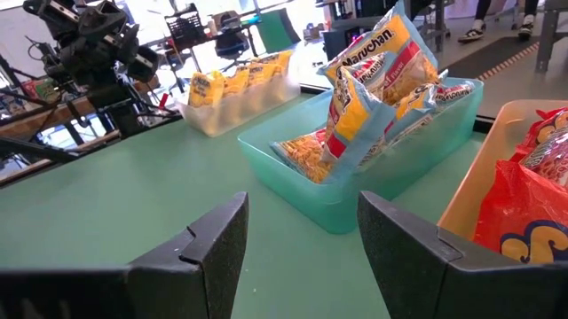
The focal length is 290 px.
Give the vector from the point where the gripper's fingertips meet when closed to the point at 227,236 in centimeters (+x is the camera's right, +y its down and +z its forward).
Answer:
(-2.5, 0.2, -3.1)

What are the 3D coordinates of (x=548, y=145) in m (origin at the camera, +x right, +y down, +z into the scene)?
(0.186, -0.010, 0.202)

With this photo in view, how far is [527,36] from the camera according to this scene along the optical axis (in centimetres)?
304.5

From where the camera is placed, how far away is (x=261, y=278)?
0.253 m

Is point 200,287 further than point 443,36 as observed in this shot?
No

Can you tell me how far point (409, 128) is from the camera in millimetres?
272

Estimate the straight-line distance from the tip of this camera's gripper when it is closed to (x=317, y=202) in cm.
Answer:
15.8

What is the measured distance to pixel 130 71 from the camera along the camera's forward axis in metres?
0.546

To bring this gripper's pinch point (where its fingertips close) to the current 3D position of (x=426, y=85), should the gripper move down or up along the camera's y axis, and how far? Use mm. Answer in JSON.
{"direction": "up", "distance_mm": 97}

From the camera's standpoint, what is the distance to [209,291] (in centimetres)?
6.6

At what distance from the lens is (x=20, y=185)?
572mm

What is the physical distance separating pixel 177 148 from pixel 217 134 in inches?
3.29

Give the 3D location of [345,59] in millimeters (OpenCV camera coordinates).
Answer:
(87, -139, 402)

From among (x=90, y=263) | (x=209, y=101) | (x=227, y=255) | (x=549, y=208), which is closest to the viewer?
(x=227, y=255)

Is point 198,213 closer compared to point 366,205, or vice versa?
point 366,205

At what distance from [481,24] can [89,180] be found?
428.5 cm

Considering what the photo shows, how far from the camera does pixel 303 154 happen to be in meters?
0.346

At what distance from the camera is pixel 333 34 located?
3687 millimetres

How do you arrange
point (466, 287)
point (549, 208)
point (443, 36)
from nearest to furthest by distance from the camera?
point (466, 287)
point (549, 208)
point (443, 36)

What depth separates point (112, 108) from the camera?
2.077ft

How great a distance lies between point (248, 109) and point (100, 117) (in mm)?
333

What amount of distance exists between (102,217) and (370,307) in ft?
1.202

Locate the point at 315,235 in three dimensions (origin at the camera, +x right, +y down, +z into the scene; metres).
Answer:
(0.032, 0.073, 0.283)

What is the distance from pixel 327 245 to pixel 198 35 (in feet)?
12.395

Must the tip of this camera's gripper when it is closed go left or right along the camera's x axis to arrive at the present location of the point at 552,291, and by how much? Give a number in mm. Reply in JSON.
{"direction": "right", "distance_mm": 25}

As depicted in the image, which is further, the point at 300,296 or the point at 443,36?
the point at 443,36

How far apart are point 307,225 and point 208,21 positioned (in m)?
4.118
